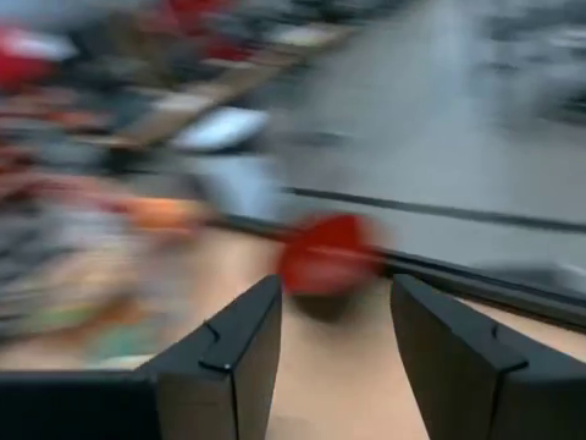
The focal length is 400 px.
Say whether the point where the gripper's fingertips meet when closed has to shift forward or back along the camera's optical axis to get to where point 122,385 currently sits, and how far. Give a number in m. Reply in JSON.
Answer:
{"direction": "back", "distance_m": 0.075}

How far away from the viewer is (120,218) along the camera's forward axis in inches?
19.25

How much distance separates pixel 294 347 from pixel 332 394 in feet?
0.19

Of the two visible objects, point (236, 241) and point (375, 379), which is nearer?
point (375, 379)

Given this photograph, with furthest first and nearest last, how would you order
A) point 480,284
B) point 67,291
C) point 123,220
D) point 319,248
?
point 123,220 → point 67,291 → point 319,248 → point 480,284

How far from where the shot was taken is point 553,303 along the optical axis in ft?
0.86

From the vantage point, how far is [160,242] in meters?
0.51

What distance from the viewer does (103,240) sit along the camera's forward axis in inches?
17.33

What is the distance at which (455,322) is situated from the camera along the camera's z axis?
0.07m

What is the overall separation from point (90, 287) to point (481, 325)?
0.41m

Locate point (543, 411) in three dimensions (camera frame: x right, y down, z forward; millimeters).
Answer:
(32, 24, 48)

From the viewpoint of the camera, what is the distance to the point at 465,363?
0.07 meters

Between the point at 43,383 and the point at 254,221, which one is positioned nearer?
the point at 43,383

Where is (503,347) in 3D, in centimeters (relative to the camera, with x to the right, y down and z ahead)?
(3.5, 2.1, 6.3)

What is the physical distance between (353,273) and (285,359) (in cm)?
9.3

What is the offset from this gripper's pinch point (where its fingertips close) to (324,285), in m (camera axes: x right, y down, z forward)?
(0.013, 0.033, 0.200)

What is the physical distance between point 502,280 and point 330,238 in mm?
141

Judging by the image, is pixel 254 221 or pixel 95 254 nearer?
pixel 95 254

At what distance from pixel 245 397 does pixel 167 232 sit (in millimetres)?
499

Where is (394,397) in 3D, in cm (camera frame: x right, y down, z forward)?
(7.0, 12.2, 26.6)

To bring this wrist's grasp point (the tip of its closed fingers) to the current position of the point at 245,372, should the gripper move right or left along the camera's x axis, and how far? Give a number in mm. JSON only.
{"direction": "left", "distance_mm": 19}

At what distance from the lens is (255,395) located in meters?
0.07

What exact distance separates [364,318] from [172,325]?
0.21 meters

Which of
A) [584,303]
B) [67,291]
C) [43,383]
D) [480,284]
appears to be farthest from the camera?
[67,291]

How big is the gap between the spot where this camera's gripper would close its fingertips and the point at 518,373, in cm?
5.8

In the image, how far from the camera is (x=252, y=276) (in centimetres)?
43.7

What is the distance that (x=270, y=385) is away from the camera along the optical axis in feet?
0.28
